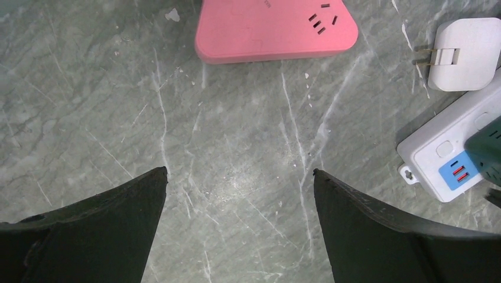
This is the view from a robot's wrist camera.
left or right of the jaws: the white plug at (465, 52)
Tell me briefly.
Answer:
I'm going with right.
Find: distance between gripper tips and the pink adapter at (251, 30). [centimetres] Tell me briefly.
Answer:
It measures 11.4 cm.
Would the gripper still be short of the white plug at (465, 52) after advancing 7.6 cm in the direction it points? Write 1 for yes and 0 for no.
Answer:
1
